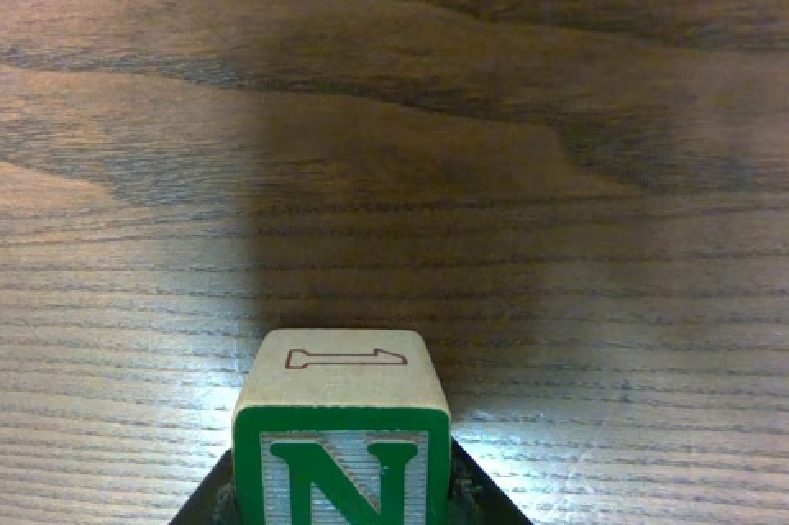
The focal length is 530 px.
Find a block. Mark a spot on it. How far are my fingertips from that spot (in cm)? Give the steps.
Where the fingertips would meet: at (326, 488), depth ≈ 9.5 cm
Block: at (342, 410), depth ≈ 7.5 cm
Forward = object depth - fingertip depth = 7.5 - 9.5 = -2.0 cm
Right of the fingertips ≈ 0.2 cm
Down from the fingertips ≈ -1.8 cm
Total distance = √(forward² + right² + down²) = √((-2.0)² + 0.2² + (-1.8)²) = 2.7 cm
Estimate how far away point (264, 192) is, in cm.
9.6
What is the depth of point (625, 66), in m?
0.082
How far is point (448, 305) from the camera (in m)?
0.097
